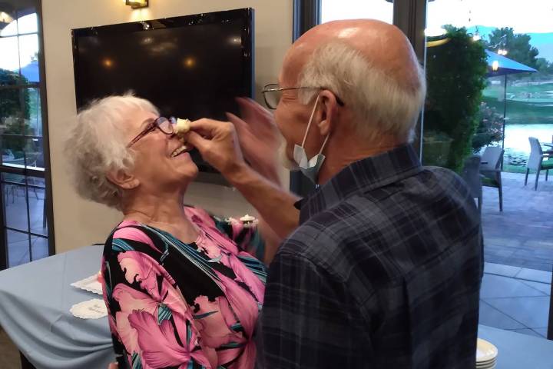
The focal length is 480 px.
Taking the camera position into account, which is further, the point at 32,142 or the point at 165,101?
the point at 32,142

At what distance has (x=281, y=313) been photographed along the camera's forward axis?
682mm

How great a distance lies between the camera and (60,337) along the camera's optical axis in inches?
84.1

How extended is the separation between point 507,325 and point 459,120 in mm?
1032

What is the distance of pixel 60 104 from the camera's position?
374 centimetres

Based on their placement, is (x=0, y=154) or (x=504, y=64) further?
(x=0, y=154)

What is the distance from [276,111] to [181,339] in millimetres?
528

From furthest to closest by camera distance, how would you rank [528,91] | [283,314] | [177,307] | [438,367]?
1. [528,91]
2. [177,307]
3. [438,367]
4. [283,314]

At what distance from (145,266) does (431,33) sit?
1.88 m

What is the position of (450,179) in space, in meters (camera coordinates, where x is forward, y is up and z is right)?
(0.86, 0.01, 0.31)

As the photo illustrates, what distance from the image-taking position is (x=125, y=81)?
3.04 meters

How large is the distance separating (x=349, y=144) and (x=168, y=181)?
0.67m

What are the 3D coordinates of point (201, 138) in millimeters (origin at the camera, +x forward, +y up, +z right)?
(1367, 130, -213)

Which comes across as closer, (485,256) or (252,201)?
(252,201)

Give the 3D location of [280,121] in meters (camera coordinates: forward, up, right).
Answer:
(0.91, 0.12, 0.01)

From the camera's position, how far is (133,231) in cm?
113

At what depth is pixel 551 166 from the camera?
220cm

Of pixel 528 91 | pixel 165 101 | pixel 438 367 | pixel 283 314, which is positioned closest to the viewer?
pixel 283 314

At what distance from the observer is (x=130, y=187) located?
1.32 m

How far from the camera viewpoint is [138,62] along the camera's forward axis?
9.66 feet

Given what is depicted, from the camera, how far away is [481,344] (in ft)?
4.91

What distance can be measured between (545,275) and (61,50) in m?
3.53

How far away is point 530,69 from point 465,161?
1.65 feet
